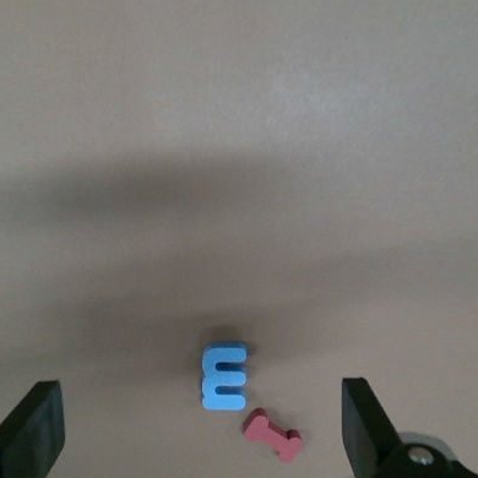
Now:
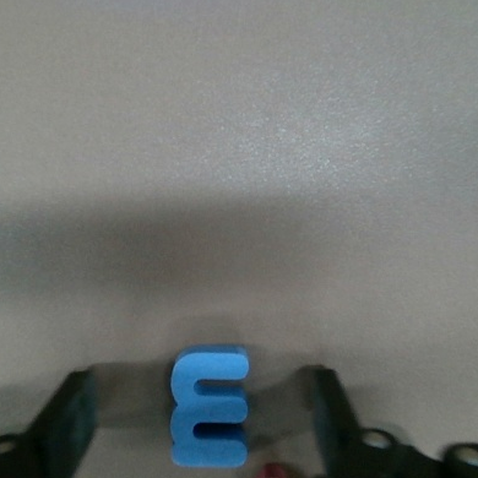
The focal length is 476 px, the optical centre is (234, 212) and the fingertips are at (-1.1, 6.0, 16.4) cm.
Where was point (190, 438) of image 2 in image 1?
[214, 394]
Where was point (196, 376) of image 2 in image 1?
[217, 360]
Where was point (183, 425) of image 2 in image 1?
[209, 387]
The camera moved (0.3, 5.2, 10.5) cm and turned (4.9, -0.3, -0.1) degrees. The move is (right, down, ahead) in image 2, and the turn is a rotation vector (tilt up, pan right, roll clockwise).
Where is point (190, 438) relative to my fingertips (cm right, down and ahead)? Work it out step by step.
Match in image 1: (214, 394)
Lens distortion: small
Corrected for the turn = (214, 394) rotated by (-4.9, 0.3, 0.1) degrees = (215, 442)
Shift in x = 215 - 190 = 25 px
Pixels from centre = 215 - 234 = -19 px
Depth = (focal length · move right - pixels from centre · move ahead) / shift = (476 · 0.3 - (-19) · 10.5) / 25 = (142.8 - (-199.5)) / 25 = 342.3 / 25 = 13.7 cm
Right of the camera = (x - centre x) · depth / focal length = (190 - 234) · 13.7 / 476 = -1.3 cm
Down from the camera = (y - centre y) · depth / focal length = (438 - 212) · 13.7 / 476 = 6.5 cm
Offset = (right, down, depth) - fingertips = (-1.3, 6.5, 13.7) - (-1.1, 6.0, 16.4) = (-0.2, 0.5, -2.7) cm
Would the fingertips close on that exact spot? maybe
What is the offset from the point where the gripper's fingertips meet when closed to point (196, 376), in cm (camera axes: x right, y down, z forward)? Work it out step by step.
Match in image 1: (217, 360)
Lens distortion: small
Corrected for the turn = (217, 360) rotated by (-4.9, 0.3, 0.1) degrees = (219, 406)
Shift in y = 406 - 376 = 30 px
Pixels from centre = 406 - 212 = 194 px
Depth = (focal length · move down - pixels from centre · move ahead) / shift = (476 · 5.2 - 194 · 10.5) / 30 = (2475.2 - 2037) / 30 = 438.2 / 30 = 14.6 cm
Right of the camera = (x - centre x) · depth / focal length = (196 - 234) · 14.6 / 476 = -1.2 cm
Down from the camera = (y - centre y) · depth / focal length = (376 - 212) · 14.6 / 476 = 5.0 cm
Offset = (right, down, depth) - fingertips = (-1.2, 5.0, 14.6) - (-1.1, 6.0, 16.4) = (-0.1, -1.0, -1.8) cm
Would the fingertips close on that exact spot? maybe
